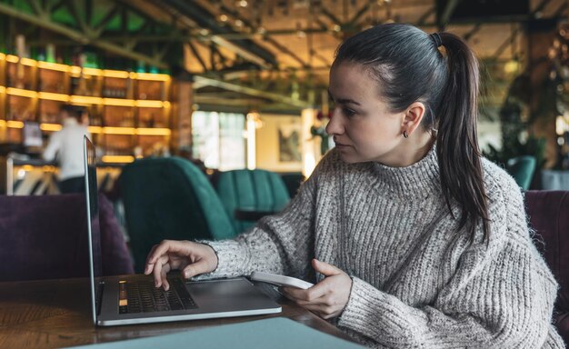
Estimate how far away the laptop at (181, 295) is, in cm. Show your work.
Edge pixels: (83, 138), (281, 311)
True size ≈ 39.4 cm
Size in the image = √((281 - 83)² + (311 - 138)²) = 263 px
Focal length ≈ 650 px
Depth = focal length · true size / size in the image = 650 · 39.4 / 263 = 97.4 cm
